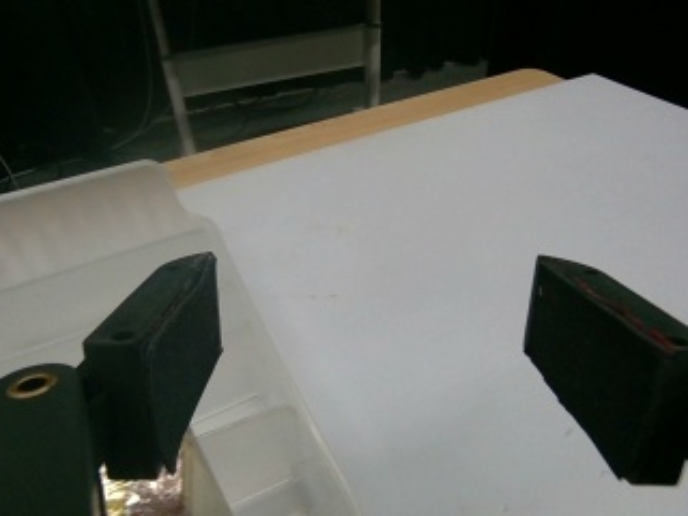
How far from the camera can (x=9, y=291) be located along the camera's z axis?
0.23m

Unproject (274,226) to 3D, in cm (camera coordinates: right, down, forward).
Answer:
(-5.5, -2.4, 36.5)

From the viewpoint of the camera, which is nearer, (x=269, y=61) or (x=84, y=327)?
(x=84, y=327)

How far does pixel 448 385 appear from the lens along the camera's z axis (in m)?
0.26

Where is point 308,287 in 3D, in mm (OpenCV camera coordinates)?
(-24, 20, 316)

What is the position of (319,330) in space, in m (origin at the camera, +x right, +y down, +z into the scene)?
(-0.016, 0.045, 0.289)

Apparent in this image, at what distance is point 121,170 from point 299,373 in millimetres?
153

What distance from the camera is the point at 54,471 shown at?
0.05m

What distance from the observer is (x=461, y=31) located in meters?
2.05

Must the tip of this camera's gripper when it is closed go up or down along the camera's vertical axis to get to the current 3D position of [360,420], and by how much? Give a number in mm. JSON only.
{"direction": "down", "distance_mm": 77}

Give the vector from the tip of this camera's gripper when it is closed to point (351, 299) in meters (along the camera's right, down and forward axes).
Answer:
(-0.001, 0.020, 0.193)

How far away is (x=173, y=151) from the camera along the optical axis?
1632 mm

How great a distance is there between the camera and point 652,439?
0.07m

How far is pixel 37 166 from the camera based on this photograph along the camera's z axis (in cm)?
149.0

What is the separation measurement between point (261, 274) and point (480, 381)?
0.16 metres

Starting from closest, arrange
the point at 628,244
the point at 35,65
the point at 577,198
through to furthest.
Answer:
the point at 628,244 → the point at 577,198 → the point at 35,65

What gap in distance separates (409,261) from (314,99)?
5.814 ft

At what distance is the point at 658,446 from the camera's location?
7.1cm

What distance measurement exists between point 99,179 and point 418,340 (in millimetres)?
206

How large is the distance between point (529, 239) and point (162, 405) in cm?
32.6

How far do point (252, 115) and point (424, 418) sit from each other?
183.1cm

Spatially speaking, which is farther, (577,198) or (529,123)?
(529,123)

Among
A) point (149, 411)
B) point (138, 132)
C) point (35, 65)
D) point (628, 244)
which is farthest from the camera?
point (138, 132)

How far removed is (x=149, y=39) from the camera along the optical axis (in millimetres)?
1412

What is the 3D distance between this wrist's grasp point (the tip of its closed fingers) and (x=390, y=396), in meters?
0.16

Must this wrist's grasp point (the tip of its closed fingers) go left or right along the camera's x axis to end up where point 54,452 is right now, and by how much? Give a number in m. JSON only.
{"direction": "left", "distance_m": 0.038}

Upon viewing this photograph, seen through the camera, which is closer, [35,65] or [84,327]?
[84,327]
